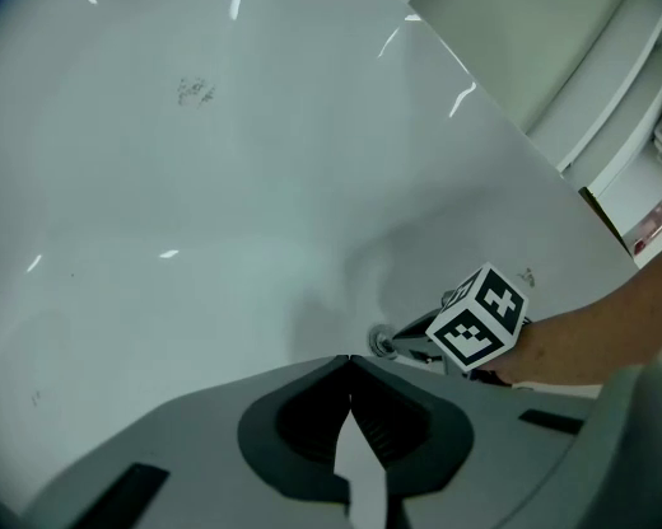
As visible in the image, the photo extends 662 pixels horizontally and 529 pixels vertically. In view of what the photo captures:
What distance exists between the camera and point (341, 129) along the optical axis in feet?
0.979

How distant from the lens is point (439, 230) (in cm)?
37.8

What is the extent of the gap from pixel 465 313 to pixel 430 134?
353mm

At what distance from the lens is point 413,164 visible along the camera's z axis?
0.336m

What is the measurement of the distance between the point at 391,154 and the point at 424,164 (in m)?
0.074

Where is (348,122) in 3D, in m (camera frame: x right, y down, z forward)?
(0.027, -0.254, 0.295)

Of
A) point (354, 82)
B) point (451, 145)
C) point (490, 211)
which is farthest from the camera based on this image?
point (490, 211)

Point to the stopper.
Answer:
(382, 343)

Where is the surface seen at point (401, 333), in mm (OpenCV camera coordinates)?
(114, 114, 291)

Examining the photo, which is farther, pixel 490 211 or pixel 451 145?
pixel 490 211

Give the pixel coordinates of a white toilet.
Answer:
(255, 174)

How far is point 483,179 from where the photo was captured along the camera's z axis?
0.330 metres

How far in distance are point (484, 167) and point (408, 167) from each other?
183 mm

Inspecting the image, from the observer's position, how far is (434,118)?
0.297 metres

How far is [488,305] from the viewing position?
146mm

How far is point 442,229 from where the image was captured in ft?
1.236

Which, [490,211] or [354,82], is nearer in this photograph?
[354,82]

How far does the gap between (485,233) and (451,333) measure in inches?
13.09

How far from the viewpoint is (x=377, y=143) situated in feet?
1.038
